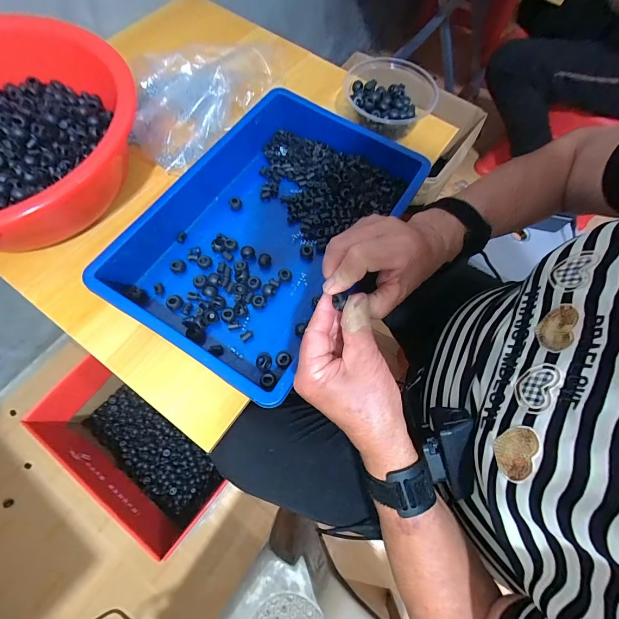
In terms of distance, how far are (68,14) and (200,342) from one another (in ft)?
2.103

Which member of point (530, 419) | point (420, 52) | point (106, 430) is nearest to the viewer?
point (530, 419)

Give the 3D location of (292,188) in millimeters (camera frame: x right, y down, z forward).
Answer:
(-24, -172, 459)

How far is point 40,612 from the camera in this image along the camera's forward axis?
0.673 meters

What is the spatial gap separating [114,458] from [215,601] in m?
0.371

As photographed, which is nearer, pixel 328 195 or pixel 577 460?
pixel 577 460

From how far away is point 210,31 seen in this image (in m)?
0.602

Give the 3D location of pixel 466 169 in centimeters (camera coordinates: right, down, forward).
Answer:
(58.0, -51.8, 119.0)

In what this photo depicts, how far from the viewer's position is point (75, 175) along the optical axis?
1.155ft

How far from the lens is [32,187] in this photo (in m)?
0.358

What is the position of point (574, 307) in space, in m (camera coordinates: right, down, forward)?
(0.182, -0.002, 0.222)

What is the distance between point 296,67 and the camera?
21.85 inches

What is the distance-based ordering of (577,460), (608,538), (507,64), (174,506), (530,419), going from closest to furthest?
(608,538)
(577,460)
(530,419)
(174,506)
(507,64)

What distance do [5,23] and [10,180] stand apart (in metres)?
0.203

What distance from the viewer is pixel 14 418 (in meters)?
0.800

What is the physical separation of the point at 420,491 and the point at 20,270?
500 mm

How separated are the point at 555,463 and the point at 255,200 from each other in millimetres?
425

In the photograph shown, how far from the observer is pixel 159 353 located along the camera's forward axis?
368 mm

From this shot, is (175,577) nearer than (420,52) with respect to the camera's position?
Yes

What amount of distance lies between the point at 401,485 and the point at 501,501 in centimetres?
6.3

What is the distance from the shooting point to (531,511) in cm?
19.0

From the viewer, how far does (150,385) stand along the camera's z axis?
1.164ft

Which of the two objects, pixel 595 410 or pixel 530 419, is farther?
pixel 530 419
